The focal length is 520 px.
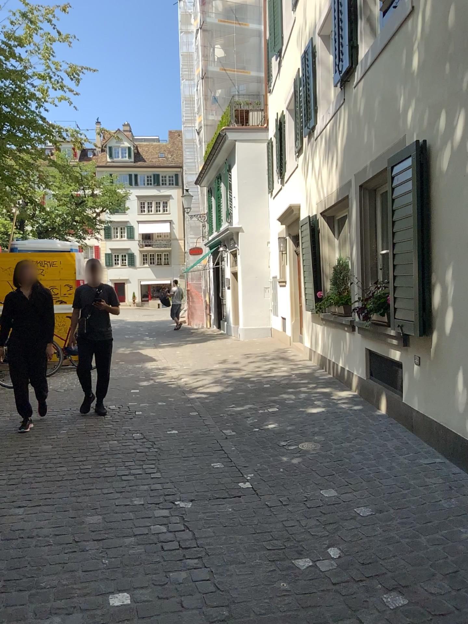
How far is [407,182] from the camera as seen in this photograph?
4.22m

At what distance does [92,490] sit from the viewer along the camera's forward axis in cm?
353

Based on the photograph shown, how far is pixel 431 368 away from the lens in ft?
13.8

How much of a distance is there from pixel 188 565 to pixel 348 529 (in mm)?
936

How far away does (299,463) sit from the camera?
3.99 m

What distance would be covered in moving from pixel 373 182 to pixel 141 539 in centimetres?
376

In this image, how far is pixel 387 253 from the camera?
15.4ft

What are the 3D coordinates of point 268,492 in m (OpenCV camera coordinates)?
(0.22, 1.22, 3.47)

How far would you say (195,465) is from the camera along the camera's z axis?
4.04 meters

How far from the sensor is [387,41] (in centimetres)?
476

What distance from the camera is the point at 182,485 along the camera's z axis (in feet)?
11.9

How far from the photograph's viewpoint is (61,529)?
2.93 metres

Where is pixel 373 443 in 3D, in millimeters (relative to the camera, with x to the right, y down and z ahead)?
(1140, 1103, 4293)

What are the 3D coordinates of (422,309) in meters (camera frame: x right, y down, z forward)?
(1.51, 0.00, 4.19)

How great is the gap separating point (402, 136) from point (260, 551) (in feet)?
11.3

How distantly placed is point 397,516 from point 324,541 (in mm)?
510

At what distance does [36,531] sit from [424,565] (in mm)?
2060
